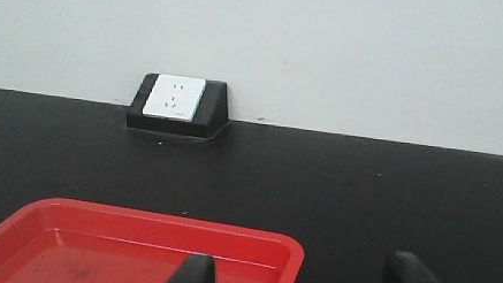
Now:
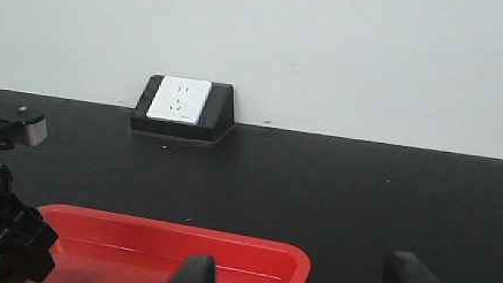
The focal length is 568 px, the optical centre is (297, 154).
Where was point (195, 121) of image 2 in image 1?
[190, 118]
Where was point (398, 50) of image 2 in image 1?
[389, 47]
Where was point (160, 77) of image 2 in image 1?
[155, 75]
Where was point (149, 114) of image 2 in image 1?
[144, 111]
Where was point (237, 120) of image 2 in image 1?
[231, 117]
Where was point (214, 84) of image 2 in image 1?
[208, 82]
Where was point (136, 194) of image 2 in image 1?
[133, 189]
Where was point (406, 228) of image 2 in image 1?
[397, 219]
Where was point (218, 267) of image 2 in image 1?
[214, 261]
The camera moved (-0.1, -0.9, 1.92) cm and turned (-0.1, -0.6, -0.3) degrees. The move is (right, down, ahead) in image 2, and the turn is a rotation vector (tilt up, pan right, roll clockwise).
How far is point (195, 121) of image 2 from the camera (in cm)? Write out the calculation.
Match in image 1: (190, 118)
Lens distortion: small
Without the rotation = (190, 118) rotated by (0.1, 0.6, 0.3) degrees = (196, 117)
Shift in y = 117 - 121 = -4 px, too small to triangulate
Depth by eye ≈ 90.2 cm
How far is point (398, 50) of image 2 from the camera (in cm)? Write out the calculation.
Match in image 1: (389, 47)
Lens distortion: small
Without the rotation = (389, 47) rotated by (0.1, 0.6, 0.3) degrees = (396, 46)
Shift in y = 46 - 50 = -4 px, too small to triangulate
Depth by eye ≈ 85.5 cm
